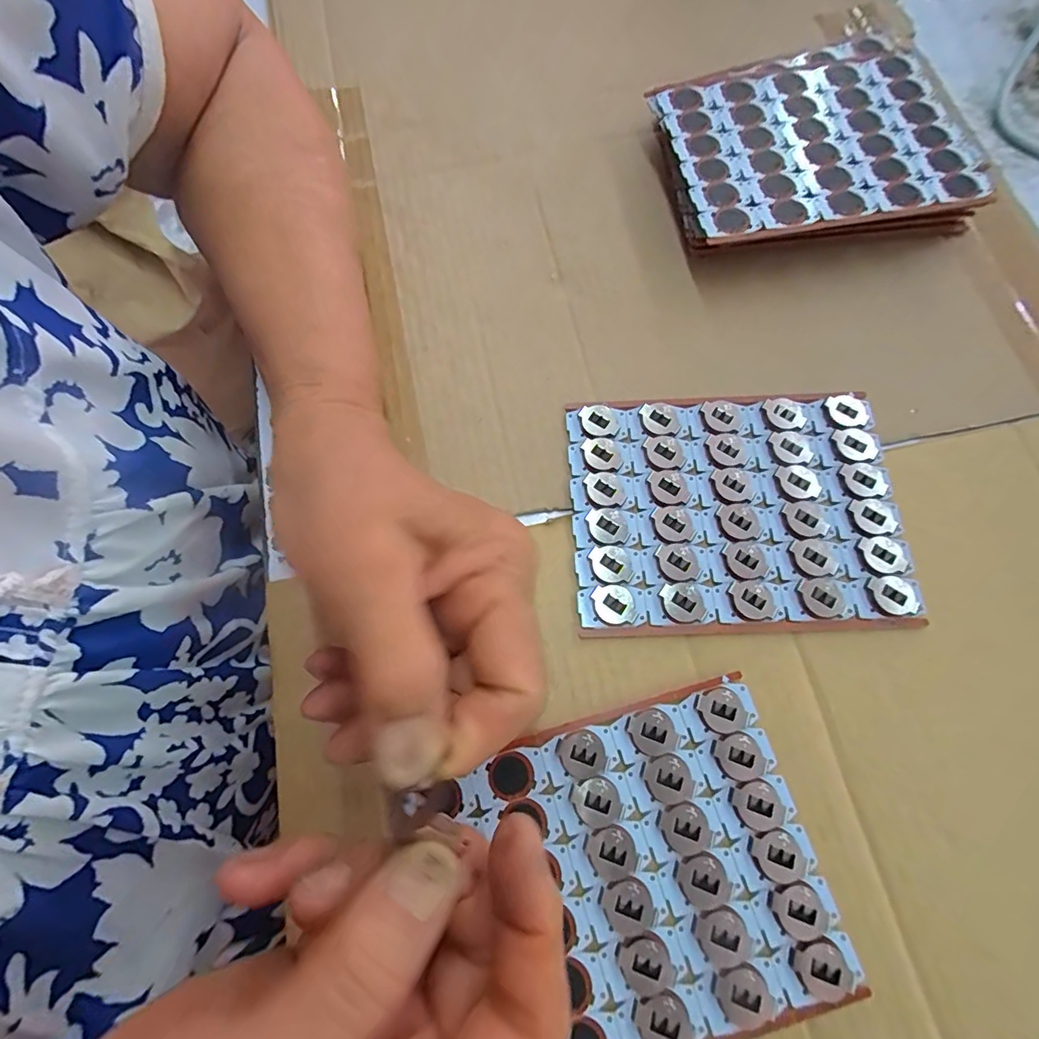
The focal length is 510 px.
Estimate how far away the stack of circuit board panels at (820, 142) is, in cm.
29.3
